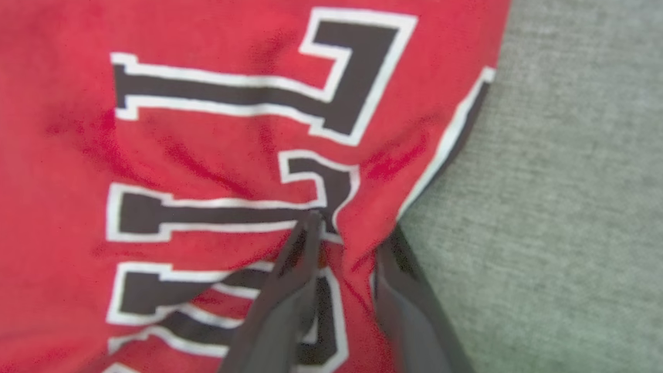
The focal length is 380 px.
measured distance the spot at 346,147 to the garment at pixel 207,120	31 mm
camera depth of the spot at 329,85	76 mm
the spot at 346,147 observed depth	81 mm
